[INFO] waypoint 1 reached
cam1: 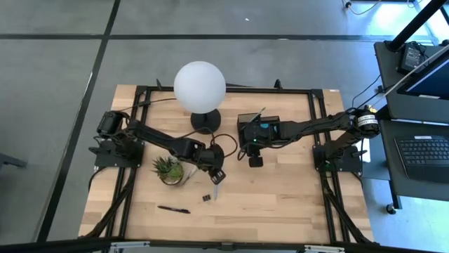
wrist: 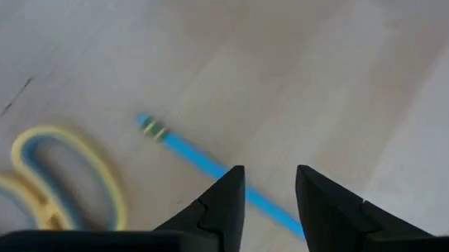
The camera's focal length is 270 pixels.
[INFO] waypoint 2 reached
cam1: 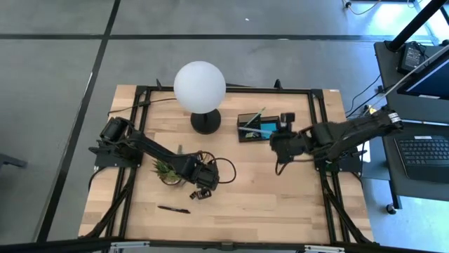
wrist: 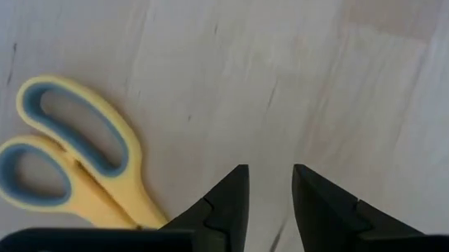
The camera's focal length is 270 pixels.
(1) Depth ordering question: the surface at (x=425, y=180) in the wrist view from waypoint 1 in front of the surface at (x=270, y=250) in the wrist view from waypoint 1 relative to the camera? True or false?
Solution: false
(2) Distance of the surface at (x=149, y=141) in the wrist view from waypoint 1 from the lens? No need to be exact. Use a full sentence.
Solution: The camera depth at the surface at (x=149, y=141) in the wrist view from waypoint 1 is 16cm.
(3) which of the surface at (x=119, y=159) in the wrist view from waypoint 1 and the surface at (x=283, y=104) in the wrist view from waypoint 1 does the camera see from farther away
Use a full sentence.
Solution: Between the surface at (x=119, y=159) in the wrist view from waypoint 1 and the surface at (x=283, y=104) in the wrist view from waypoint 1, the object deeper in the scene is the surface at (x=283, y=104) in the wrist view from waypoint 1.
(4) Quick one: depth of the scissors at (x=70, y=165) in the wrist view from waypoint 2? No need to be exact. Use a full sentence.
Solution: The estimated depth of the scissors at (x=70, y=165) in the wrist view from waypoint 2 from the camera is 14cm.
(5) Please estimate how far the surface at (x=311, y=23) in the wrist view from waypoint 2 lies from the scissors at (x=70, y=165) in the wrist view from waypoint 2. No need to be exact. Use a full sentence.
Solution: The distance separating the surface at (x=311, y=23) in the wrist view from waypoint 2 and the scissors at (x=70, y=165) in the wrist view from waypoint 2 is roughly 14cm.
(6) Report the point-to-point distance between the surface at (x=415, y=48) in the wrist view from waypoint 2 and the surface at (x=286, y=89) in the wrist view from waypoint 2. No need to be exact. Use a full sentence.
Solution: The distance of the surface at (x=415, y=48) in the wrist view from waypoint 2 from the surface at (x=286, y=89) in the wrist view from waypoint 2 is about 7cm.
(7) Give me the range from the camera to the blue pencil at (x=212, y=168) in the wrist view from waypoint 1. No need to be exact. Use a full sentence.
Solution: The camera depth at the blue pencil at (x=212, y=168) in the wrist view from waypoint 1 is 16cm.
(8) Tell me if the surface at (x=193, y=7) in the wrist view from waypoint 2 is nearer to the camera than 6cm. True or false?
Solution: false
